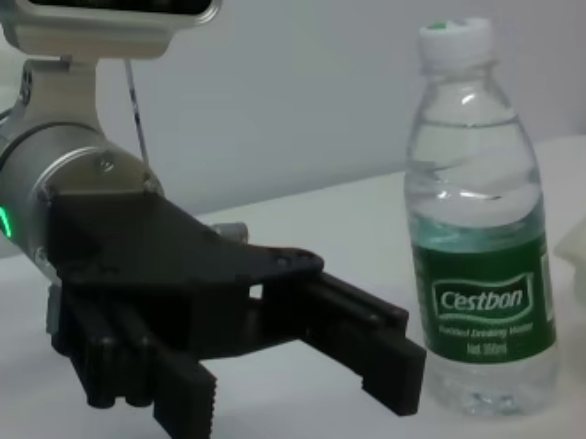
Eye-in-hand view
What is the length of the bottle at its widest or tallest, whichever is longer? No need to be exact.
18 cm

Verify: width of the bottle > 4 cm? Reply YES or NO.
YES

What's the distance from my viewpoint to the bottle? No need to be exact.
47 cm

